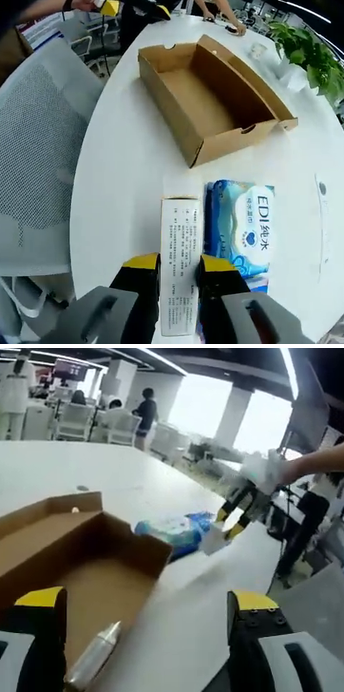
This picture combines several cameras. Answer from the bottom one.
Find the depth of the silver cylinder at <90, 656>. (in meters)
0.192 m.
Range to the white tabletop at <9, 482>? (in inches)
17.8 in.
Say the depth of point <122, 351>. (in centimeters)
423.1 cm.
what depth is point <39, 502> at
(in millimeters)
377 mm.
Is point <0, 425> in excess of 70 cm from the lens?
Yep.
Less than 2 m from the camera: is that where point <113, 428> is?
Nope.
